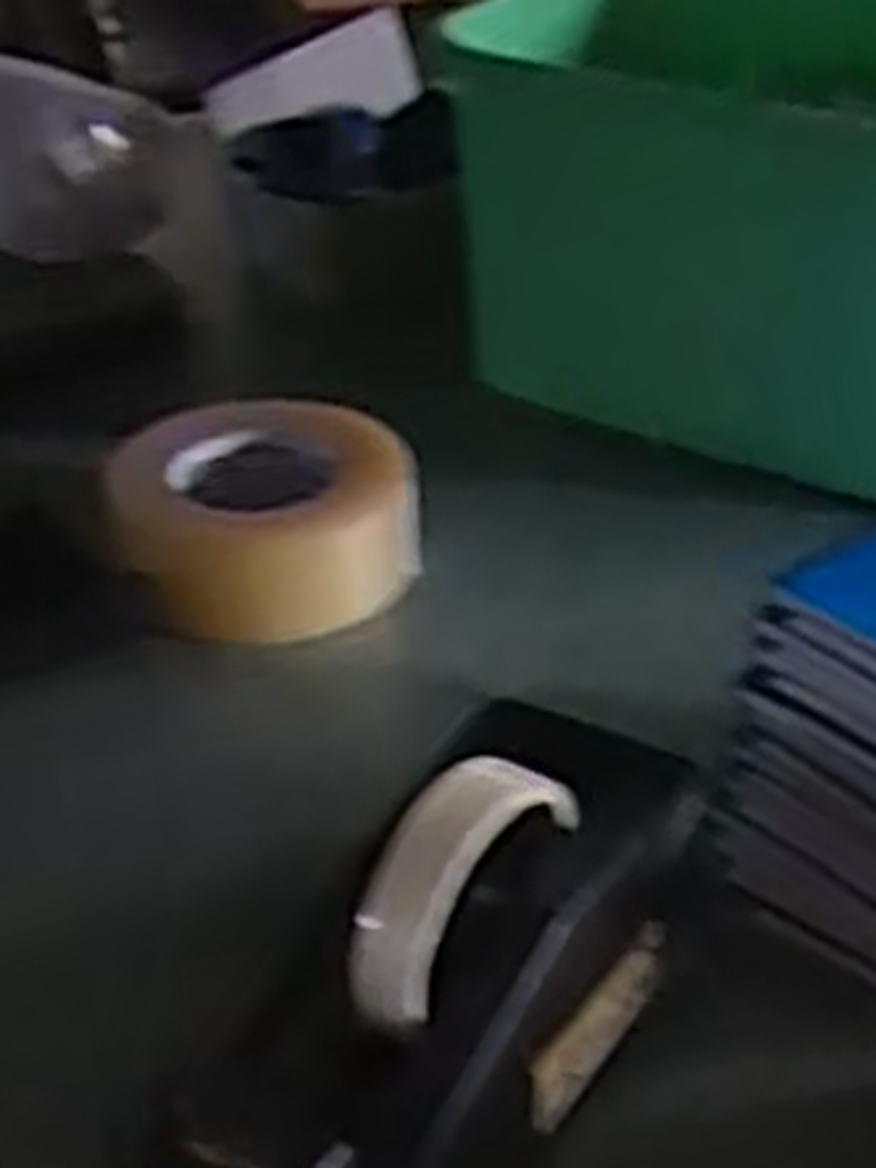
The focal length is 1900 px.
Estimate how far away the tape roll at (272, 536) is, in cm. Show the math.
Edge pixels: (104, 517), (421, 517)
Actual size ~ 13.8 cm
Apparent size = 421 - 104 = 317 px
Distance = focal length * actual size / apparent size = 1900 * 13.8 / 317 = 82.7 cm
